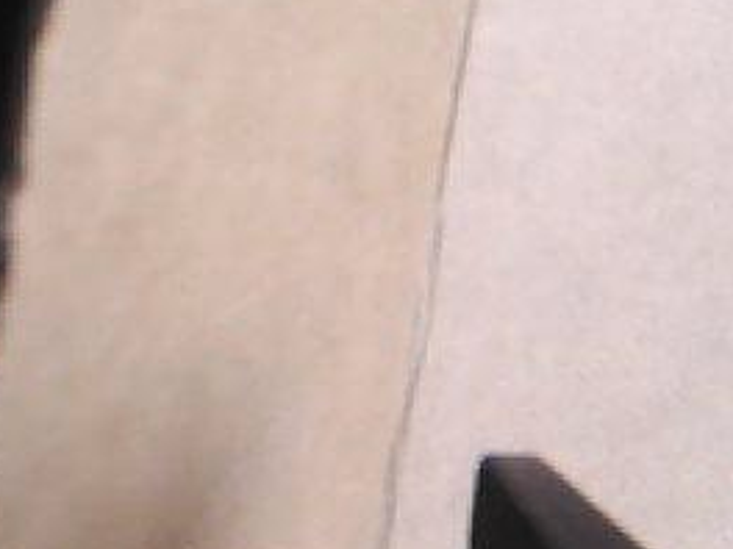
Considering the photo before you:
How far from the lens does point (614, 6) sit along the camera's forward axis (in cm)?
18.8

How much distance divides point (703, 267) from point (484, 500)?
0.378 ft

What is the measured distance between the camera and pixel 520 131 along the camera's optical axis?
184mm

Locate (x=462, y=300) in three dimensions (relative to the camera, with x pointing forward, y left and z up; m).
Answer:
(0.187, -0.013, -0.003)

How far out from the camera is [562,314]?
0.202m

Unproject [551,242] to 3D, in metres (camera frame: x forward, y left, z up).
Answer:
(0.195, -0.025, 0.005)

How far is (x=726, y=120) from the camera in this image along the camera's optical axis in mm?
210

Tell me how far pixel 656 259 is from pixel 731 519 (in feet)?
0.198

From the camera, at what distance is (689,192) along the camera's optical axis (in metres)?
0.211

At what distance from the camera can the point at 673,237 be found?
0.212 metres

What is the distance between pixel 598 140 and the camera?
195mm

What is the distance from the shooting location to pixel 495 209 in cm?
18.5

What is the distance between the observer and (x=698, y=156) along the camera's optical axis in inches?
8.24

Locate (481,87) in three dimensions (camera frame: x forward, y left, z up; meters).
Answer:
(0.176, -0.014, 0.024)
